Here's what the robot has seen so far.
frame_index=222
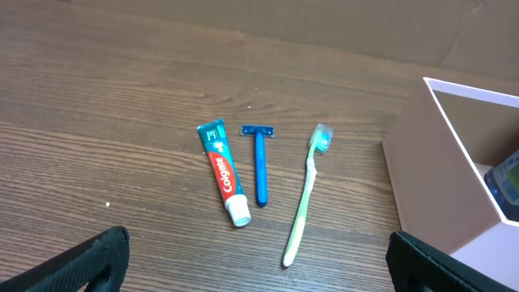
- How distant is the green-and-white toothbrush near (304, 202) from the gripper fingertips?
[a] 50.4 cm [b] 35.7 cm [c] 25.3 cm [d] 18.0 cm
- d
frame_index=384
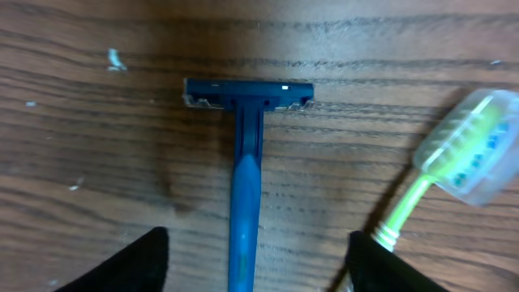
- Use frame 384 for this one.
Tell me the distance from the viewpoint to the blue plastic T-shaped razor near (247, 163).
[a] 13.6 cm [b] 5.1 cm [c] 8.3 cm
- c
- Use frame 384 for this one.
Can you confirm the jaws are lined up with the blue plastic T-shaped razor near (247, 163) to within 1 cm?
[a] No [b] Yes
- a
